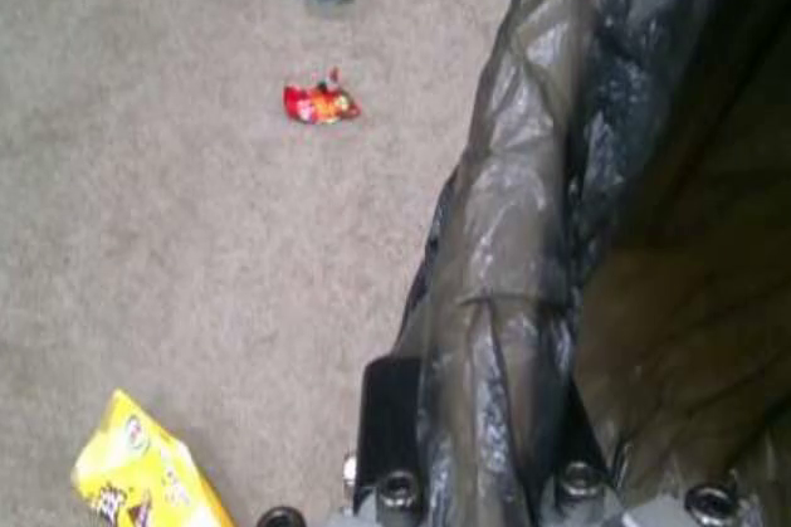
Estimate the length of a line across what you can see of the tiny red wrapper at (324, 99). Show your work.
Real span ≈ 7.0 cm
Edges: (288, 114), (346, 91)
Span in the image = √((346 − 288)² + (114 − 91)²) = 62 px
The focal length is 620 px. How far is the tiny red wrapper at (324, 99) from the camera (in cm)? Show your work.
Distance = focal length × real span / span in the image = 620 × 7.0 / 62 = 70.0 cm
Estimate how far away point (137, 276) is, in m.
0.57
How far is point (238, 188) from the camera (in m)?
0.64
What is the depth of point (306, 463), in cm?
49.4
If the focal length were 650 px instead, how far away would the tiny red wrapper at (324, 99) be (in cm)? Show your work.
Distance = focal length × real span / span in the image = 650 × 7.0 / 62 = 73.4 cm
